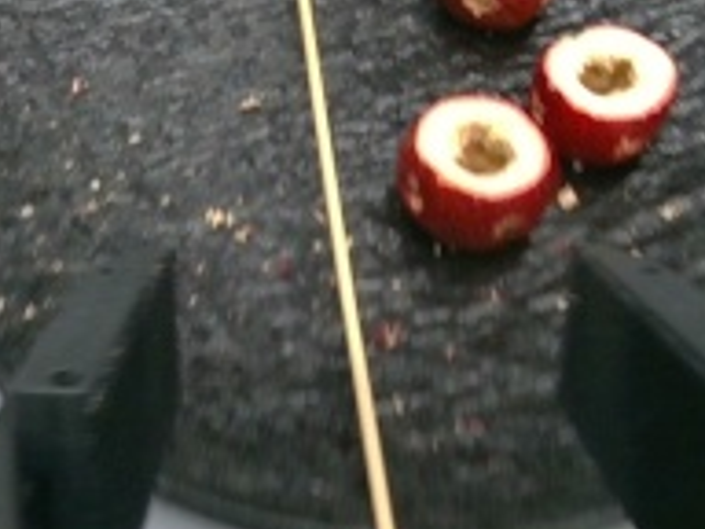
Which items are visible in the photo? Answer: Hollowed red fruits, a thin stick, crumbs and gripper jaws.
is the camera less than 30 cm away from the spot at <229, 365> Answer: Yes
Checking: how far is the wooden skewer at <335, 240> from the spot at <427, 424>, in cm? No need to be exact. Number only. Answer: 4
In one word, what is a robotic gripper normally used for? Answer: Grasping
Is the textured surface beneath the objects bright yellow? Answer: No, it is dark grey or black.
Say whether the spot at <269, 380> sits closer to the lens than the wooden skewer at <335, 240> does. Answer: Yes
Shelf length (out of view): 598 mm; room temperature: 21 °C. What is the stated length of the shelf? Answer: The stated length of the shelf is 598 mm.
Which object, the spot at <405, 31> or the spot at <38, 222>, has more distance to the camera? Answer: spot at <405, 31>
